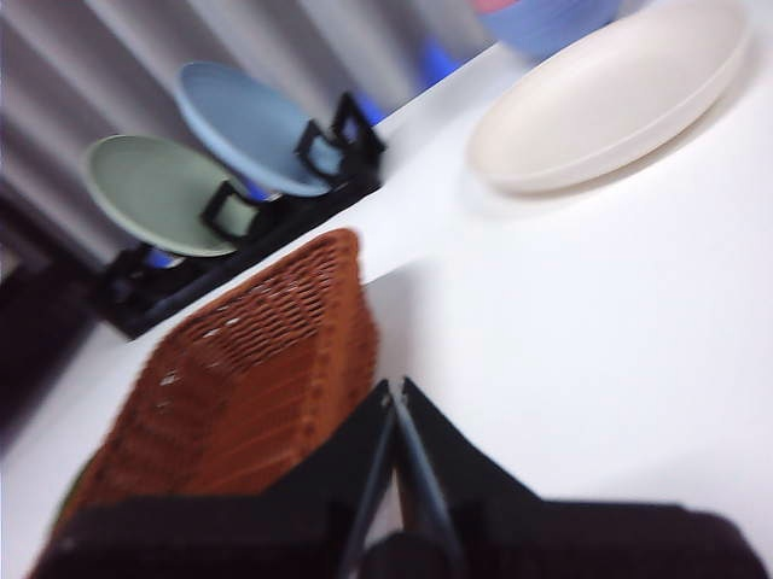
Question: What move do the gripper fingers need, in their own frame, to reach the cream plate @ (610, 91), in m?
Answer: right 0.161, up 0.061, forward 0.334

